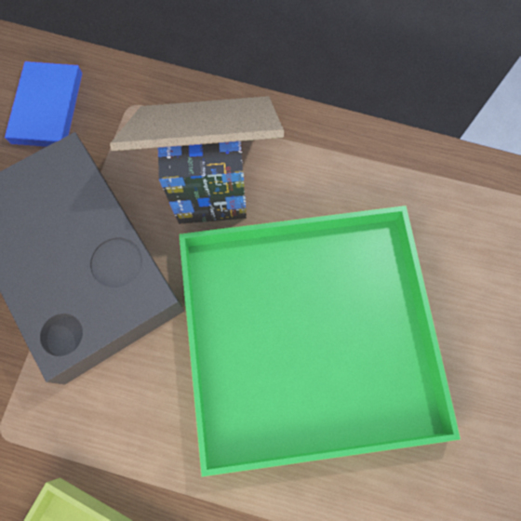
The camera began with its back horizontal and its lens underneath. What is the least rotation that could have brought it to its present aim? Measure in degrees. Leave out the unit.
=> 17
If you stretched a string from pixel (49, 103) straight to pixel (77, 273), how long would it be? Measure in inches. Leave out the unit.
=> 9
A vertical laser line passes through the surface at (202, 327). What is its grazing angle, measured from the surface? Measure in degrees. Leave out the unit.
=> 90
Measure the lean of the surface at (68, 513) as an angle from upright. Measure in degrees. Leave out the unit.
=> 90
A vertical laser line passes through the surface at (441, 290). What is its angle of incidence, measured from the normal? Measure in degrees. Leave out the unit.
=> 0
